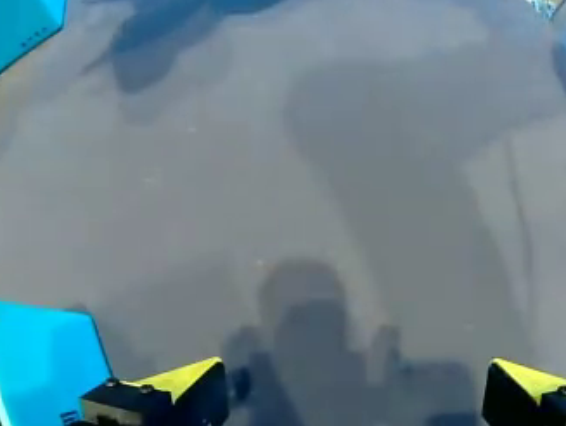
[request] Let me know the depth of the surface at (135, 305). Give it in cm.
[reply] approximately 29.7 centimetres
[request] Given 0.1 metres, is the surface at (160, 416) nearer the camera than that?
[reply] yes
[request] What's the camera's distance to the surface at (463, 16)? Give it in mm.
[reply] approximately 369 millimetres
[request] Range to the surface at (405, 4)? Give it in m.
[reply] approximately 0.377 metres
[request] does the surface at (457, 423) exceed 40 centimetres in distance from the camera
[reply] no
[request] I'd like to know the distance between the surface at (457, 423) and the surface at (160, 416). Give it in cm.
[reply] approximately 27.5 centimetres
